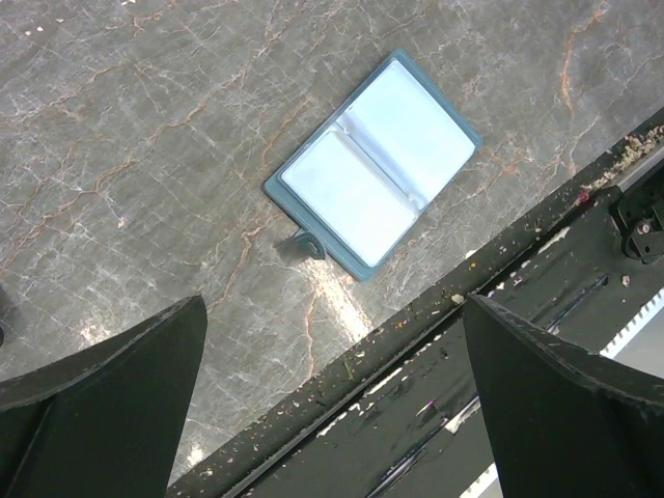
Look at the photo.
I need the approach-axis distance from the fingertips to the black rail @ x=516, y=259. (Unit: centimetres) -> around 17 centimeters
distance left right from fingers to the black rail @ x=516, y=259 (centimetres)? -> right by 16 centimeters
